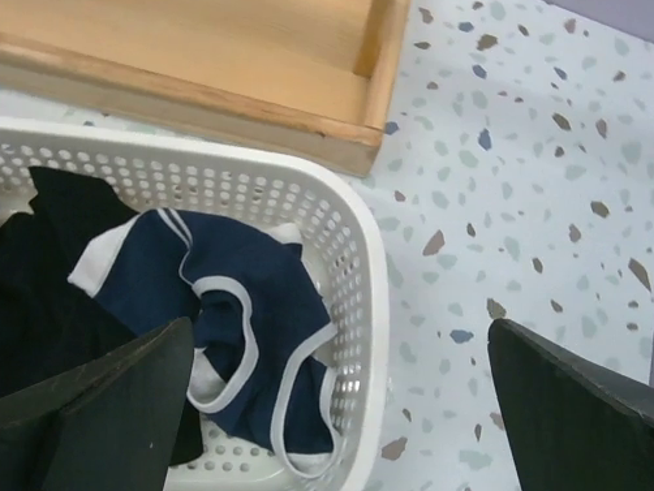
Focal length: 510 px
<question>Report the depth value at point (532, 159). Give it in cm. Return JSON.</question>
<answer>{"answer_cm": 46.9}</answer>
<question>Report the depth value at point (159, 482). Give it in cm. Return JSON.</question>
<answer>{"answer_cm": 12.2}</answer>
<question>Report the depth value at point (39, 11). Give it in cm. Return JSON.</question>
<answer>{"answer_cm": 44.0}</answer>
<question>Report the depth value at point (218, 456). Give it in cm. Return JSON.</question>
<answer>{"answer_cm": 34.9}</answer>
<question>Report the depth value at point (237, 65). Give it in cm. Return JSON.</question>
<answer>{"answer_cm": 45.0}</answer>
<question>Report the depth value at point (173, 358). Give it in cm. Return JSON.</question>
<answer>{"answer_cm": 13.2}</answer>
